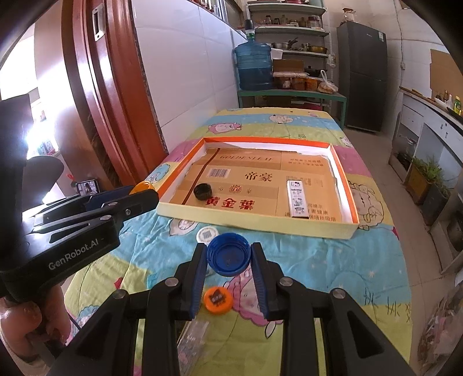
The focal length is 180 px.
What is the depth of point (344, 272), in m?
0.168
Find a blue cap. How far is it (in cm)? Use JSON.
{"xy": [229, 254], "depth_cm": 11.9}
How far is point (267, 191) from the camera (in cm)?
28.5
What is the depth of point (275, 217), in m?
0.206
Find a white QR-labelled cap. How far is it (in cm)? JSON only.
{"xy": [205, 234], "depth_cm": 22.7}
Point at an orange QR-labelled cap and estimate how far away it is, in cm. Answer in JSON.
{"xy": [218, 299], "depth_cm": 16.1}
